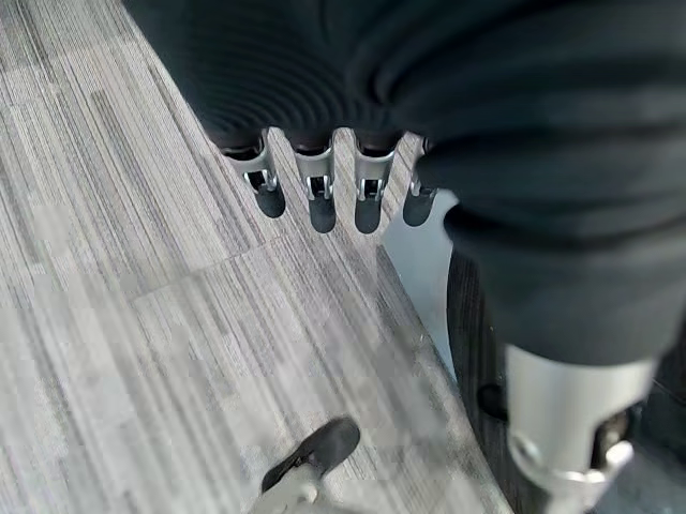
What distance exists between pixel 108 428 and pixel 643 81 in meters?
0.696

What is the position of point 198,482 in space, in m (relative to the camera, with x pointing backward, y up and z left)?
(-0.539, -0.331, 0.243)

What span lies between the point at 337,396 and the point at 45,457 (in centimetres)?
45.6

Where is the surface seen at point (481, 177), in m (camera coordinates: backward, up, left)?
(-0.068, 0.020, -0.027)

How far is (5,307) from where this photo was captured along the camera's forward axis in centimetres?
53.6

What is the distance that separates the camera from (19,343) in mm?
530

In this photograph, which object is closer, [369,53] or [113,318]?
[369,53]

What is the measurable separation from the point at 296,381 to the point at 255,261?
0.229m

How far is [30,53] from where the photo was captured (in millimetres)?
621

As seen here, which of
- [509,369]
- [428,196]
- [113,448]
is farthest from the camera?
[113,448]

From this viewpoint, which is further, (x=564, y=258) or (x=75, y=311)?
(x=75, y=311)

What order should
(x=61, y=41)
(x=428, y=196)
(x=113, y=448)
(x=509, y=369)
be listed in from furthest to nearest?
(x=61, y=41) → (x=113, y=448) → (x=428, y=196) → (x=509, y=369)

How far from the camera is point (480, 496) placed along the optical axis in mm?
606

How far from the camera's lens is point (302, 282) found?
0.626m

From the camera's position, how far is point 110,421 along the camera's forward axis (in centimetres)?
53.3

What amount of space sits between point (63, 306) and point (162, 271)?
157 millimetres

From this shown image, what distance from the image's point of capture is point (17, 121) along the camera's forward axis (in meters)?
0.592

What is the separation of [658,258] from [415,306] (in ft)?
1.934

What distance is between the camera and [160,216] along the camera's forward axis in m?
0.605

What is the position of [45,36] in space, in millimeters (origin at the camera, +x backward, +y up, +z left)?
(-632, 460, 585)

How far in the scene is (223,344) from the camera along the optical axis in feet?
1.909

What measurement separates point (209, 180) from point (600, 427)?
674 mm

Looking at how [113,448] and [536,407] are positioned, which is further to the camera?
[113,448]
